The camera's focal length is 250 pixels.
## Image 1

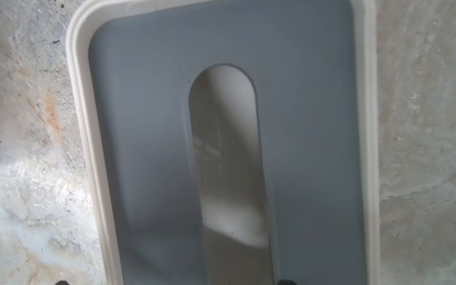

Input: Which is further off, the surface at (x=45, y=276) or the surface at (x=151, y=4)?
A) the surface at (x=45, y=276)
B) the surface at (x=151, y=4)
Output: A
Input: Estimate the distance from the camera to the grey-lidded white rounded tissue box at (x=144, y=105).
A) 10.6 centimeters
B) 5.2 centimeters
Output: A
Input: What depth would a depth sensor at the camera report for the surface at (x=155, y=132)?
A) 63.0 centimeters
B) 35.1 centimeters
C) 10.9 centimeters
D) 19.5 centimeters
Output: C
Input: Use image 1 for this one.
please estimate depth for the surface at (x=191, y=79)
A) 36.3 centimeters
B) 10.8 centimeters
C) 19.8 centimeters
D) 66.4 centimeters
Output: B
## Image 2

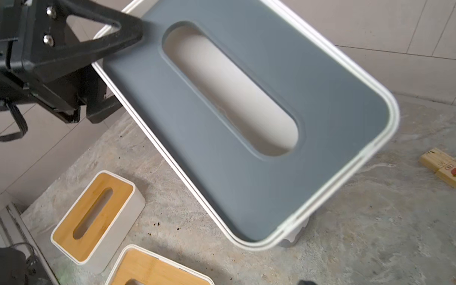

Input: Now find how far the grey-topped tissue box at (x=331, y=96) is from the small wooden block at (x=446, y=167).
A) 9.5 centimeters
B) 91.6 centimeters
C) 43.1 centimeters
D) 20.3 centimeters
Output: C
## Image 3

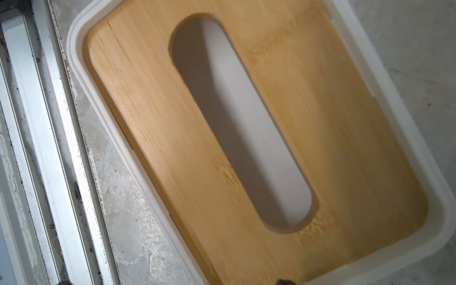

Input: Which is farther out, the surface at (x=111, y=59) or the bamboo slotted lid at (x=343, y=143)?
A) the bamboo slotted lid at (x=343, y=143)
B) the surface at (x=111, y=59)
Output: A
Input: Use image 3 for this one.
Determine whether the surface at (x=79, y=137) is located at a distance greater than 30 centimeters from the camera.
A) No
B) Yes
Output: A
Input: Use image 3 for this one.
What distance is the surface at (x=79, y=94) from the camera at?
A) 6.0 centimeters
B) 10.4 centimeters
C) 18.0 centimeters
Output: C
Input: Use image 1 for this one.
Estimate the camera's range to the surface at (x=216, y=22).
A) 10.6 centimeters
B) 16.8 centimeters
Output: A
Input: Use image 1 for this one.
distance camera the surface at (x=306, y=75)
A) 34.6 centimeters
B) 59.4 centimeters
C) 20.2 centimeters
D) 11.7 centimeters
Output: D
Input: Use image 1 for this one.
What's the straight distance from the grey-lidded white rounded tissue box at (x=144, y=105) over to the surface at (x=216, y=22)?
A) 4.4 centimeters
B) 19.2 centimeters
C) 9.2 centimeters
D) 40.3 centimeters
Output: A
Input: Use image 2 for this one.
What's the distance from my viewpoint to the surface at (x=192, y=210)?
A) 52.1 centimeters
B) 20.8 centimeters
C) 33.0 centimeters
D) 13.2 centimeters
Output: A
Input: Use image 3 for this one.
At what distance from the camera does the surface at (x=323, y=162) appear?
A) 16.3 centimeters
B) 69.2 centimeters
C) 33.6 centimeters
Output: A
